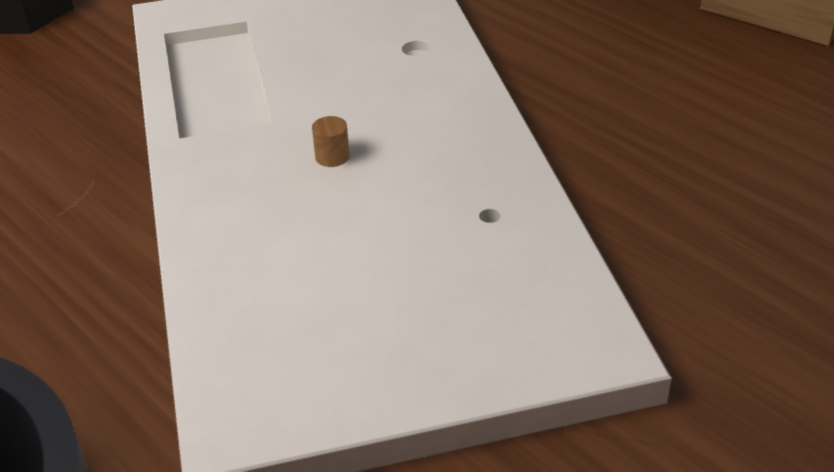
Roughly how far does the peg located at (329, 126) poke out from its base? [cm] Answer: 0.9
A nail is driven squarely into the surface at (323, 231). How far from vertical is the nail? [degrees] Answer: 0
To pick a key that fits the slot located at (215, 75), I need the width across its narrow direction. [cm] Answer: 2.5
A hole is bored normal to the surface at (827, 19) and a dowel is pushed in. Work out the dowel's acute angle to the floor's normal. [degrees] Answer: 90
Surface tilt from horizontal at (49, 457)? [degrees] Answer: 0
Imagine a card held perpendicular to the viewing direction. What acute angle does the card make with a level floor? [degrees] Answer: 49
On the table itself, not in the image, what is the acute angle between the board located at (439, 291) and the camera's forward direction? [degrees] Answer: 13
